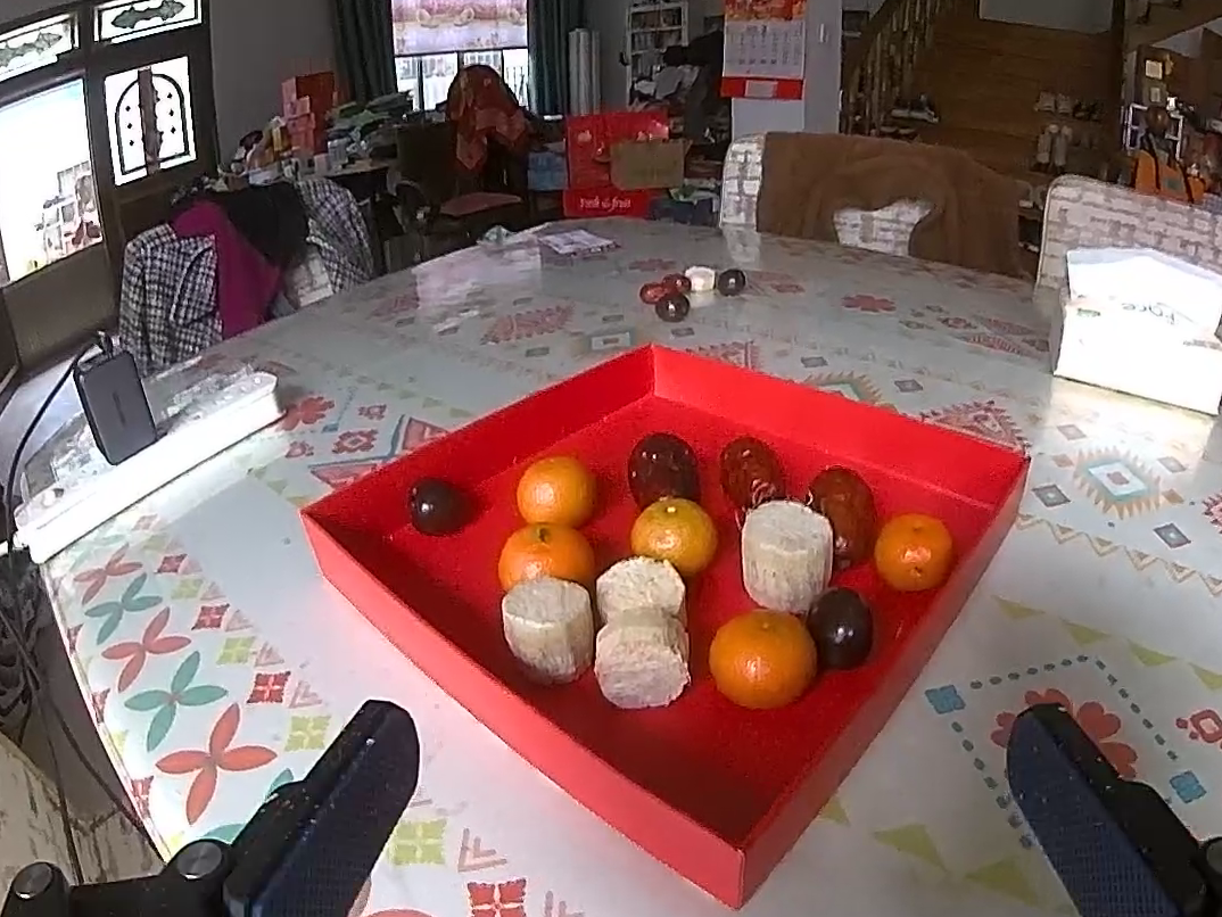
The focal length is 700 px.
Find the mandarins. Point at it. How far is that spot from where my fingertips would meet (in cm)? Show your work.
Where the fingertips would meet: at (713, 685), depth ~ 13.1 cm
Mandarins: at (761, 658), depth ~ 20.9 cm
Ahead = object depth - fingertip depth = 20.9 - 13.1 = 7.8 cm
Right of the fingertips ~ 1.5 cm
Down from the fingertips ~ 1.2 cm
Straight-line distance = sqrt(ahead**2 + right**2 + down**2) = sqrt(7.8**2 + 1.5**2 + 1.2**2) = 8.0 cm
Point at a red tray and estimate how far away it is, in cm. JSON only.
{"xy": [774, 826], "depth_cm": 15.5}
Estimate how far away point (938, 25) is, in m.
3.46
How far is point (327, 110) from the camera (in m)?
3.16
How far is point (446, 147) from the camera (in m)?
3.05
